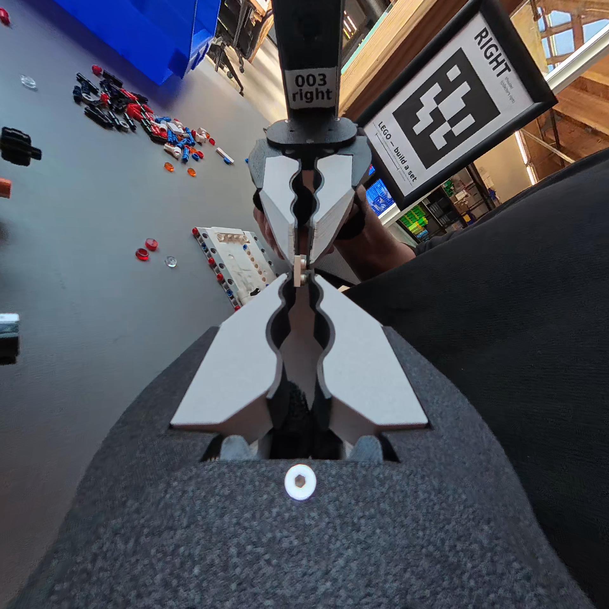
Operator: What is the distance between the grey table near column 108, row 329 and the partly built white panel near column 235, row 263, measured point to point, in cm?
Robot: 11.4 centimeters
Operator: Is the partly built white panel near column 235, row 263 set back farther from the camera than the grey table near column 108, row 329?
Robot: yes
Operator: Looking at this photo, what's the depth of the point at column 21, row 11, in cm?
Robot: 22.1 centimeters
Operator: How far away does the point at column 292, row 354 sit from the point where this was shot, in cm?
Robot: 23.6 centimeters
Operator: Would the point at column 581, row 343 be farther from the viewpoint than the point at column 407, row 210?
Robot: no
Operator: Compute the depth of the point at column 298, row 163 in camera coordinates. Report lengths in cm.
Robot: 18.4 centimeters
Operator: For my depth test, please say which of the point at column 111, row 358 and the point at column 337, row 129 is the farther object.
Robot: the point at column 337, row 129
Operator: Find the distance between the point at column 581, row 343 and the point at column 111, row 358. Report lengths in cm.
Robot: 28.8 centimeters
